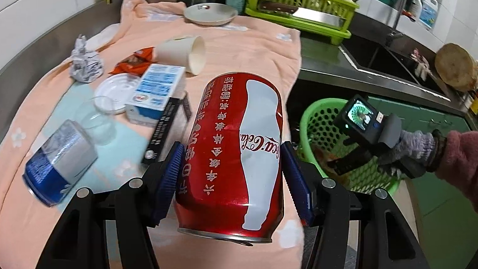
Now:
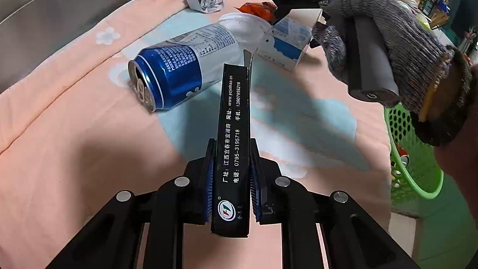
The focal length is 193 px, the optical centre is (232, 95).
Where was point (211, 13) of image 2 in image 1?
[94, 81]
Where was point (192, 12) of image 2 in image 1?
[79, 85]
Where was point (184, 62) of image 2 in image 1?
[45, 172]
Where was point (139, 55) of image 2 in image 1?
[24, 171]
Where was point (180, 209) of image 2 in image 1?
on the gripper
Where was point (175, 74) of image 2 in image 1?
[43, 184]
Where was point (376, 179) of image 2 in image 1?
hidden
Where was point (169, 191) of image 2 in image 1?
on the gripper
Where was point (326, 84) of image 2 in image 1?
hidden
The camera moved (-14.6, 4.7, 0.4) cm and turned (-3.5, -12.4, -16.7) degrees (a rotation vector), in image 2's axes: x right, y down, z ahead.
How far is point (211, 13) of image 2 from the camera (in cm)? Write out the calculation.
Same point in image 1: (94, 81)
Lens distortion: too large to triangulate
Estimated depth ≈ 37.3 cm
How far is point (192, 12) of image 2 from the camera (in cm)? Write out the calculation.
Same point in image 1: (79, 85)
Lens distortion: too large to triangulate
Estimated depth ≈ 36.6 cm
